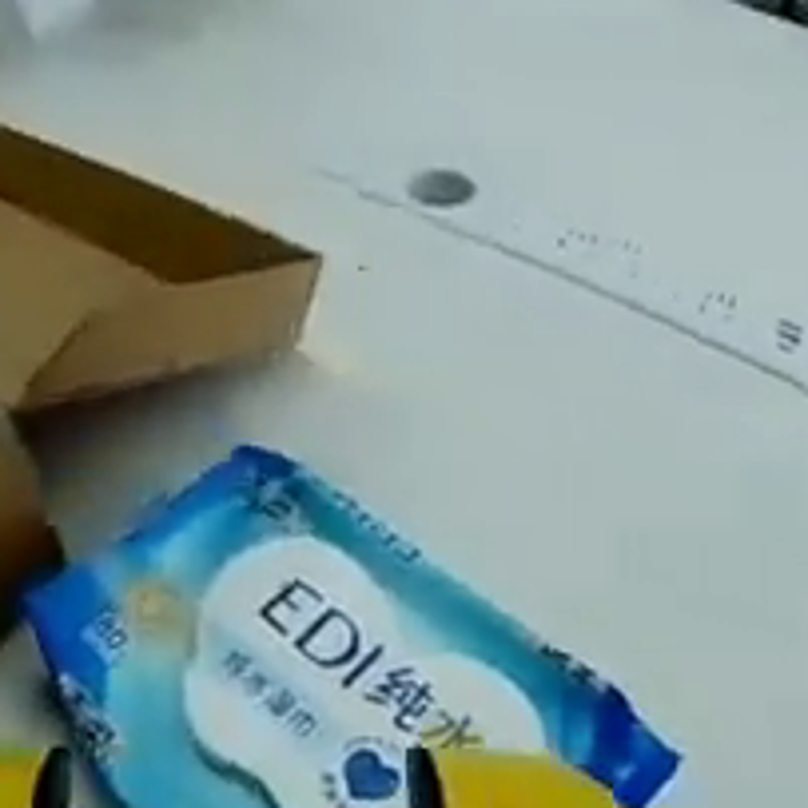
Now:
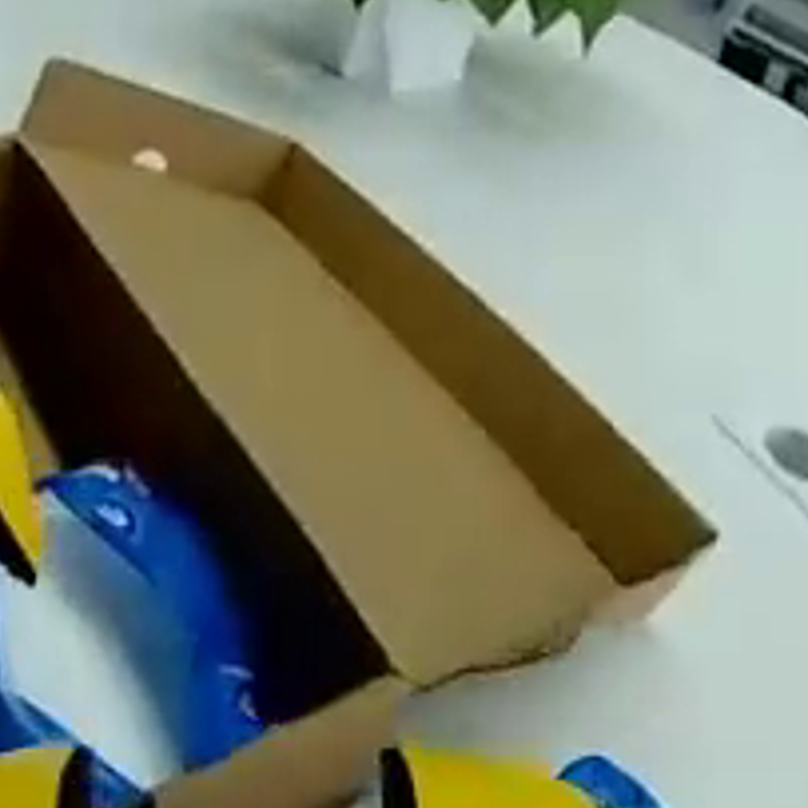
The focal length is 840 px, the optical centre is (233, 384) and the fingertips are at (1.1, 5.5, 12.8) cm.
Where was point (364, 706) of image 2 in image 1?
out of view
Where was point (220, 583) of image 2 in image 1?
out of view
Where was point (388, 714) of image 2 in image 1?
[2, 431]
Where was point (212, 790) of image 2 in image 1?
out of view
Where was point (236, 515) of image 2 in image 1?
out of view
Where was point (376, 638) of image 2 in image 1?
out of view
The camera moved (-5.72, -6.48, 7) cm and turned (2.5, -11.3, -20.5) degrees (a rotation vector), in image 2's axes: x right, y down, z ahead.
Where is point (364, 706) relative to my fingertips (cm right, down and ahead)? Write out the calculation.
In image 1: out of view, so can't triangulate
Depth ≈ 17.2 cm
Right of the camera ≈ 2.8 cm
Down from the camera ≈ 7.0 cm
Offset = (right, down, depth) - fingertips = (2.8, 7.0, 17.2) - (1.1, 5.5, 12.8) = (1.7, 1.5, 4.4) cm
Between the fingers? no
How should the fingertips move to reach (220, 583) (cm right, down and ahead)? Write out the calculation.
In image 1: out of view, so can't triangulate
Depth ≈ 23.2 cm
Right of the camera = (x - centre x) × depth / focal length = (220 - 233) × 23.2 / 840 = -0.4 cm
Down from the camera = (y - centre y) × depth / focal length = (583 - 384) × 23.2 / 840 = 5.5 cm
Offset = (right, down, depth) - fingertips = (-0.4, 5.5, 23.2) - (1.1, 5.5, 12.8) = (-1.5, 0.0, 10.4) cm
Between the fingers? no
